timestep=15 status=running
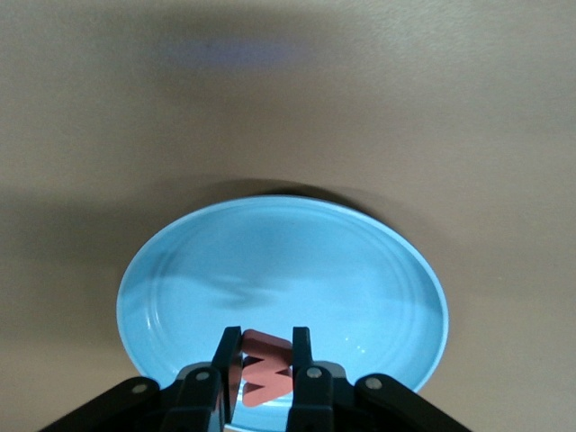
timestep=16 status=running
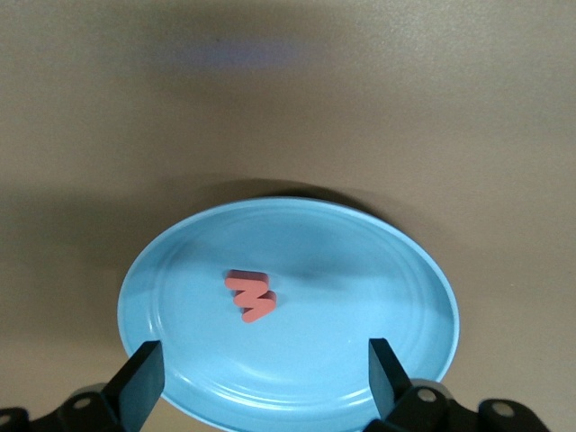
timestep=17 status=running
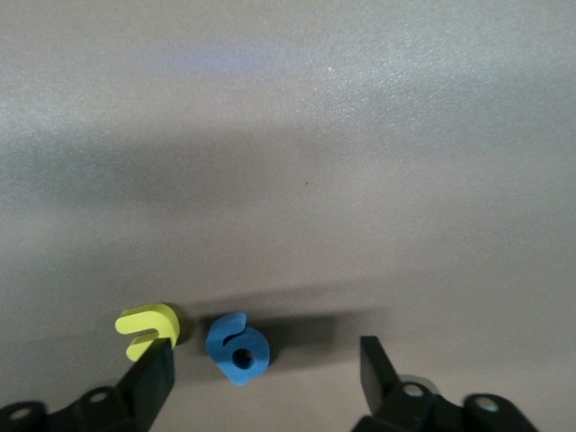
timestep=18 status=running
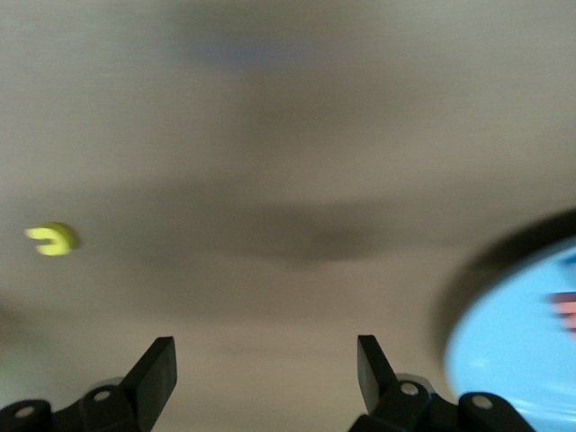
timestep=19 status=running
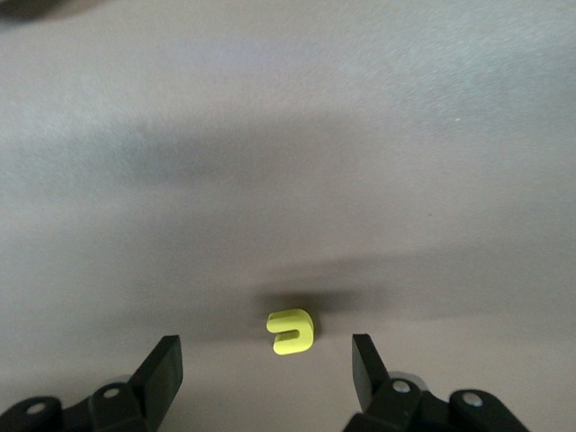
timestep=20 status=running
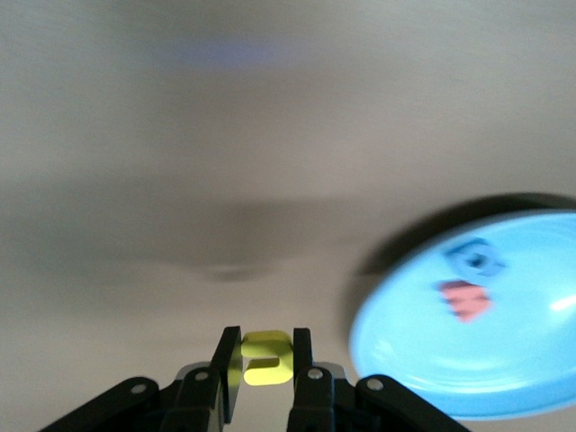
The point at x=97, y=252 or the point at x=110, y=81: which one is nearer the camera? The point at x=110, y=81
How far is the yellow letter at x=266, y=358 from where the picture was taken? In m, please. ~0.157 m
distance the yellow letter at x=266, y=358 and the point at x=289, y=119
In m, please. ~0.114 m
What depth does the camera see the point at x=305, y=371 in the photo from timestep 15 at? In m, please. ~0.117 m
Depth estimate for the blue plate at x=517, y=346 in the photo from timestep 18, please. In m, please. ~0.226 m
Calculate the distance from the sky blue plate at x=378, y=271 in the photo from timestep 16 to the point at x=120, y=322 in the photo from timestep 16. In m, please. ~0.151 m
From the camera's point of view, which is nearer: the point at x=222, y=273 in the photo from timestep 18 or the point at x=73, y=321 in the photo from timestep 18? The point at x=222, y=273 in the photo from timestep 18
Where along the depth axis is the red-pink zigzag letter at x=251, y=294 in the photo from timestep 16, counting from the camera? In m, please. ~0.205 m
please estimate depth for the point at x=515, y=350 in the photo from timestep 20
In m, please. ~0.254 m
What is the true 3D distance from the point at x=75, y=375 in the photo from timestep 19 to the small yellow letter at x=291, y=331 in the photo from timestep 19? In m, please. ~0.146 m
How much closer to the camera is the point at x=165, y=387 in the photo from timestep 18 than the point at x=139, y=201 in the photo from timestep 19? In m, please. 0.047 m
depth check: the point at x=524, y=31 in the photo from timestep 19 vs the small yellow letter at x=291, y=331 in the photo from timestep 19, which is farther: The small yellow letter at x=291, y=331 in the photo from timestep 19
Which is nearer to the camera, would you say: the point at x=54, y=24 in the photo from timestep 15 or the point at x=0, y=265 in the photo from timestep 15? The point at x=54, y=24 in the photo from timestep 15
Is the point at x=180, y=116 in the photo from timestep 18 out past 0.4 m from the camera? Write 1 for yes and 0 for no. 0
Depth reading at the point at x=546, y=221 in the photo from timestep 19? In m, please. ~0.170 m
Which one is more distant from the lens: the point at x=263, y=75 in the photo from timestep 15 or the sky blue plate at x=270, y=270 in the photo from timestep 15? The sky blue plate at x=270, y=270 in the photo from timestep 15
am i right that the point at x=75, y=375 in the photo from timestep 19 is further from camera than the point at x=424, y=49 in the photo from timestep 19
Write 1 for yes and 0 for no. 1
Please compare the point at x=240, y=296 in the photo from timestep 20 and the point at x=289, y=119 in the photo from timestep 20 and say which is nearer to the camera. The point at x=289, y=119 in the photo from timestep 20
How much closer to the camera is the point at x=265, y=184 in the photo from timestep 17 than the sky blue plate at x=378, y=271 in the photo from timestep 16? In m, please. 0.048 m
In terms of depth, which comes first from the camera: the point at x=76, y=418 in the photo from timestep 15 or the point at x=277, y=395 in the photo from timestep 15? The point at x=76, y=418 in the photo from timestep 15
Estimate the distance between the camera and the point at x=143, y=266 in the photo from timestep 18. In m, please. ~0.254 m
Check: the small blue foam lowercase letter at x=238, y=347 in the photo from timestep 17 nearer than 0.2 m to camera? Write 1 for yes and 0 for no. 1
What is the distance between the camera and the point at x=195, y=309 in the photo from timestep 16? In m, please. ~0.218 m
